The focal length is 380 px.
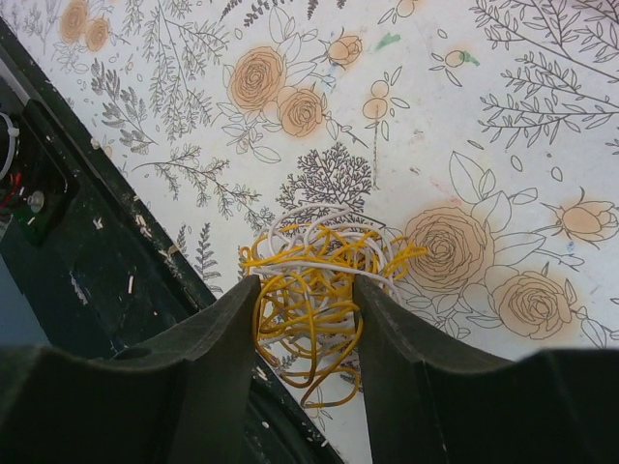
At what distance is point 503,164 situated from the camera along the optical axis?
6.36 inches

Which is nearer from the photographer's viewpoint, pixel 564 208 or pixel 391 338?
pixel 391 338

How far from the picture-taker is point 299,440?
7.89 inches

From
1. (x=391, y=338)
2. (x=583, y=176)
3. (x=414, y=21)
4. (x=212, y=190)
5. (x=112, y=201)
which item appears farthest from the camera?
(x=112, y=201)

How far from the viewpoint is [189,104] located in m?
0.250

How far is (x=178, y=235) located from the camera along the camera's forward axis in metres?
0.244

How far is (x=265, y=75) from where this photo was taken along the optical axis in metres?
0.223

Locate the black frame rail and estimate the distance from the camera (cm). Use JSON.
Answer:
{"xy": [145, 224], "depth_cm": 27.5}

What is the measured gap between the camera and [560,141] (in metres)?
0.153

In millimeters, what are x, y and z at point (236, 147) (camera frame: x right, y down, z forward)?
(-44, -54, 229)

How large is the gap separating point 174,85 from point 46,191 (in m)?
0.155

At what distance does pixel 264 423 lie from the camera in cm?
21.0

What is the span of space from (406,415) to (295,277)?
0.096m

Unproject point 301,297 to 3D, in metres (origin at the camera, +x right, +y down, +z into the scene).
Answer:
(-0.004, 0.026, 0.163)

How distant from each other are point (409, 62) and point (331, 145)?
0.181 feet

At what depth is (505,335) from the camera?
156mm

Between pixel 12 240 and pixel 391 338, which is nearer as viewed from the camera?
pixel 391 338

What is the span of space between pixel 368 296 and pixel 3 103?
17.09 inches

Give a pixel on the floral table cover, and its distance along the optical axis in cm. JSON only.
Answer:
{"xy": [483, 116], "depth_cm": 16.7}
